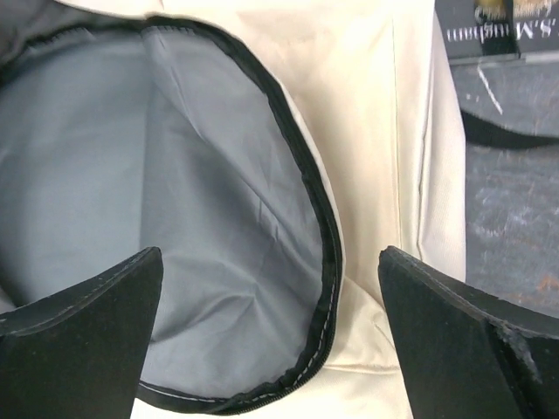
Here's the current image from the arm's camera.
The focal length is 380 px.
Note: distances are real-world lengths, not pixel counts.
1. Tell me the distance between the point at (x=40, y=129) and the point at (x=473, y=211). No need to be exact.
349 mm
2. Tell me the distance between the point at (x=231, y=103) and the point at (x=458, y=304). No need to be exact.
176 mm
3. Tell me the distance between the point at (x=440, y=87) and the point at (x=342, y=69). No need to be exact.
63 mm
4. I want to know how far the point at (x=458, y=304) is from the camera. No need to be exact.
89 mm
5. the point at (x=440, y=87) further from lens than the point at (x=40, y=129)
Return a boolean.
false
